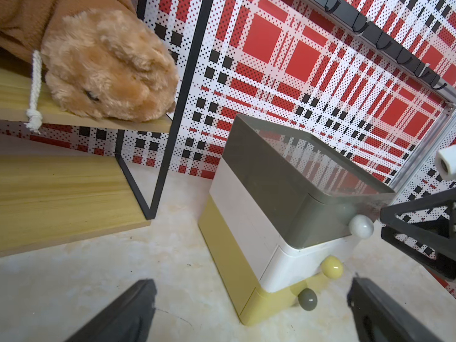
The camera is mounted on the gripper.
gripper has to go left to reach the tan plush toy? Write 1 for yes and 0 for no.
1
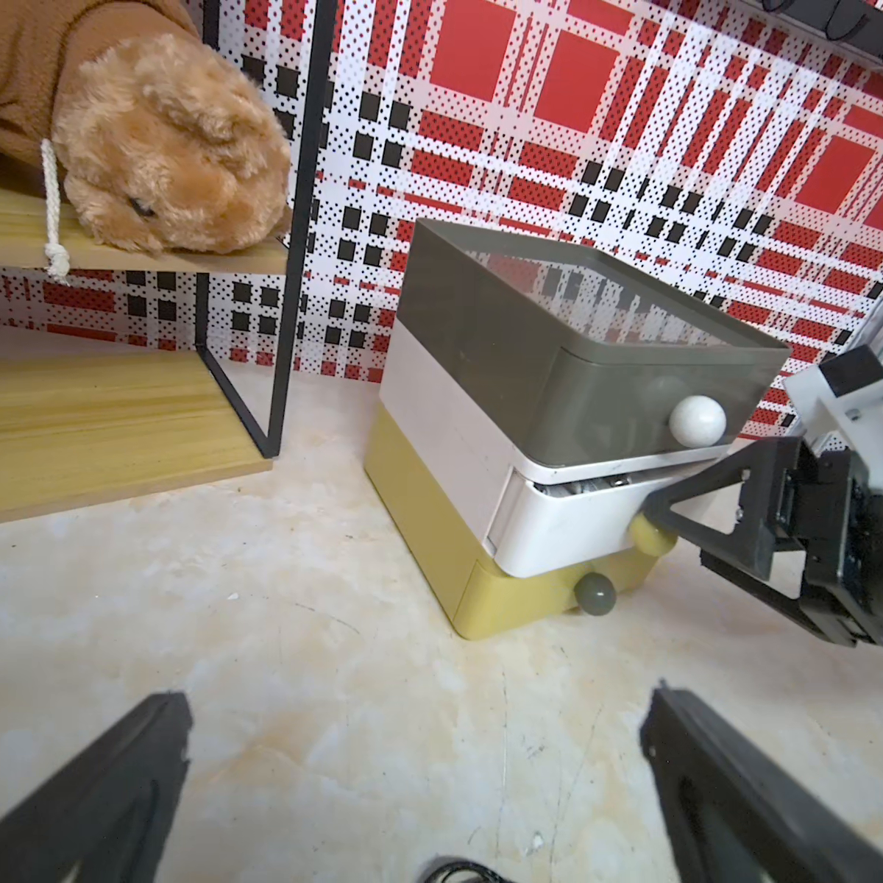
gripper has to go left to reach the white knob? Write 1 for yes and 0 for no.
0
